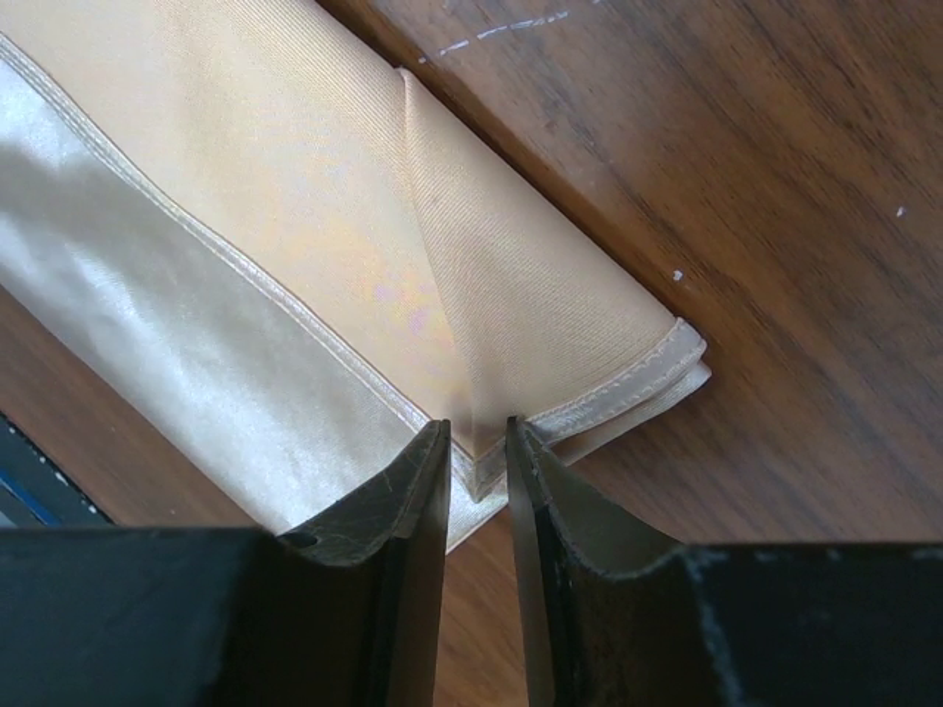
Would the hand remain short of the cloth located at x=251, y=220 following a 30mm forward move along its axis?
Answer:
Yes
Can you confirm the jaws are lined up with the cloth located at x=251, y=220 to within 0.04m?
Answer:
No
